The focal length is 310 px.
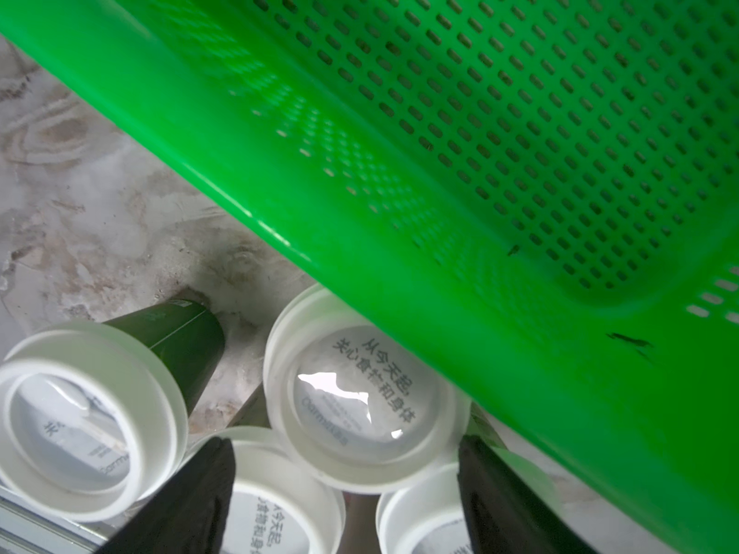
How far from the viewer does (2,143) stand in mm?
150

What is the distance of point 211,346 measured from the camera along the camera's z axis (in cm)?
16.0

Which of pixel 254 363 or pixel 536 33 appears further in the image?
pixel 254 363

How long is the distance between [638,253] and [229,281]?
0.689 ft

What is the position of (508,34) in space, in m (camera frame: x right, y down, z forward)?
(0.059, -0.097, 0.138)

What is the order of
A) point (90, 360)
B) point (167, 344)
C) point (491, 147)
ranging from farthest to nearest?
point (491, 147) → point (167, 344) → point (90, 360)

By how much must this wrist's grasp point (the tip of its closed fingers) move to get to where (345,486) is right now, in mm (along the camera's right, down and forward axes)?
(-2, 17, 11)

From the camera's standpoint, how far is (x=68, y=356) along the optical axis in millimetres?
97

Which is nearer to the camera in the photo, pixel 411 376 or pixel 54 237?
pixel 411 376

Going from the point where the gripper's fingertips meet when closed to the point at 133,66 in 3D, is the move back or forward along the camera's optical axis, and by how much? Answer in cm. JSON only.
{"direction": "back", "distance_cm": 3.8}

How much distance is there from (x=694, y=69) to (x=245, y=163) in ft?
0.63

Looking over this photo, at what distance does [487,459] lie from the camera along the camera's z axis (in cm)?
8.4

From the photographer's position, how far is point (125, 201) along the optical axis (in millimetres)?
159

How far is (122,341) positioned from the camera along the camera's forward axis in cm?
10.6

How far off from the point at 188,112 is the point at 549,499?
0.520 feet

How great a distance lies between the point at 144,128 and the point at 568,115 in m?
0.17

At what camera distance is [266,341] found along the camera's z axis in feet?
0.59

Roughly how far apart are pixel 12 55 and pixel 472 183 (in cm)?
23.6

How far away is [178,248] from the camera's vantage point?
6.50 inches

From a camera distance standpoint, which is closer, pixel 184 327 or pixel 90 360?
pixel 90 360

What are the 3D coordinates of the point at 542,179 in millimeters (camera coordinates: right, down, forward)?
(80, -43, 153)

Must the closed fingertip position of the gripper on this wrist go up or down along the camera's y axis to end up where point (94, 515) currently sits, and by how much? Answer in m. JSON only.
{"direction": "down", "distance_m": 0.033}

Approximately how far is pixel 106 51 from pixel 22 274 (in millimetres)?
195

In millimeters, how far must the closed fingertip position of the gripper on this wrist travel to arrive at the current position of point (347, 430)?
15

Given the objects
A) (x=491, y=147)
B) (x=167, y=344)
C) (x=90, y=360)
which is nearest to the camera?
(x=90, y=360)

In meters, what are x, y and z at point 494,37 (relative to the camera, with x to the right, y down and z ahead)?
(0.053, -0.096, 0.138)

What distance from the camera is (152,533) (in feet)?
0.19
